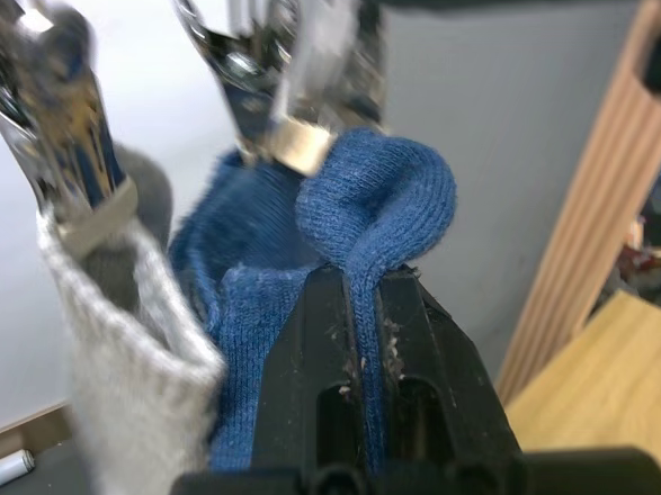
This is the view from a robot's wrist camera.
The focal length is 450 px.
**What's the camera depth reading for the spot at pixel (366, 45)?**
11.8 cm

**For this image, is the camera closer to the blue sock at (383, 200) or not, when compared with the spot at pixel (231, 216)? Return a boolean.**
True

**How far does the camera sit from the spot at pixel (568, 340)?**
34.7 cm

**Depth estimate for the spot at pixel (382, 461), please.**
6.8 cm

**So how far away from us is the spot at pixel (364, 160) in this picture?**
10.3 cm

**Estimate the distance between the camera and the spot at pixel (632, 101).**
28.0 cm

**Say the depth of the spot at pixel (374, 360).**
7.5 cm

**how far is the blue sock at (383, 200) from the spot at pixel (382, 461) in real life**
5.6 cm

